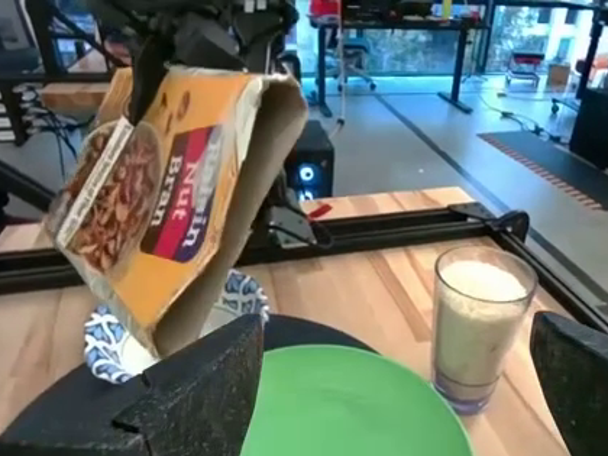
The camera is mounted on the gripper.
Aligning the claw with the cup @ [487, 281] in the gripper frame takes 91 mm to the right and 106 mm down.
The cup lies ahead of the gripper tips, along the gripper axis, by 279 mm.
